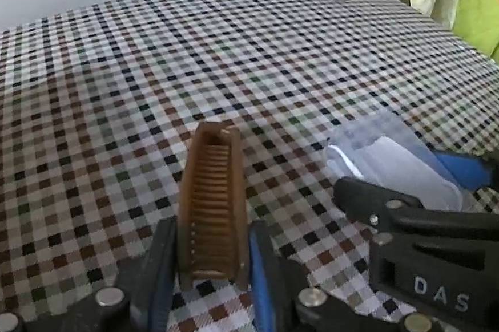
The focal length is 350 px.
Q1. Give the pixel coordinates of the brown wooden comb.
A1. (213, 203)

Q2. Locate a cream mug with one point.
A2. can't see any cream mug

